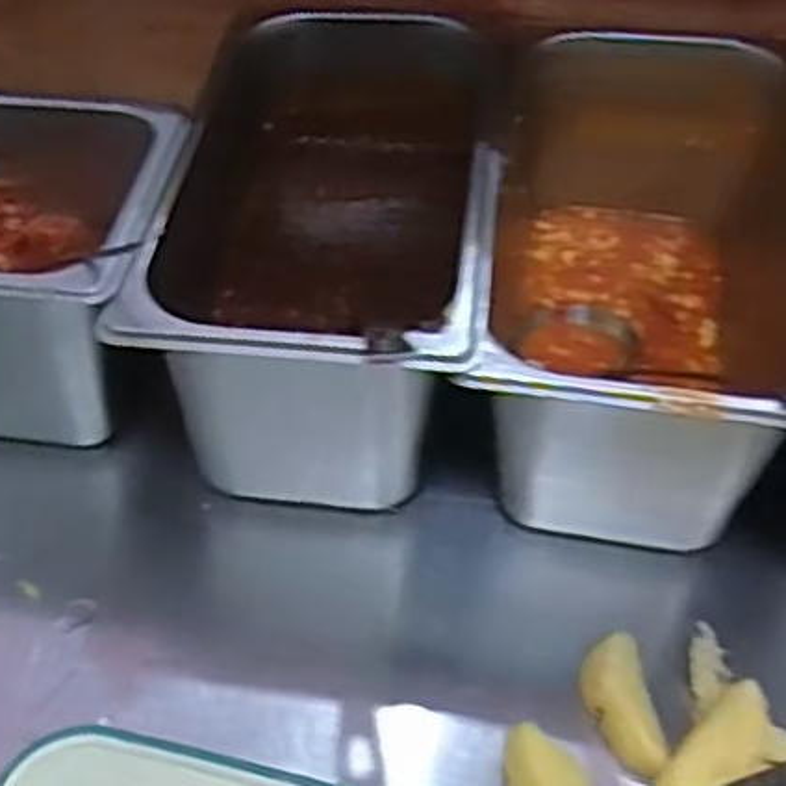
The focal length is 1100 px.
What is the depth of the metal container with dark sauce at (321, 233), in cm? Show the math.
Opposite edges: (296, 12), (296, 504)
Actual size ≈ 28.9 cm
Apparent size = 504 - 12 = 492 px
Depth = focal length × actual size / apparent size = 1100 × 28.9 / 492 = 64.6 cm
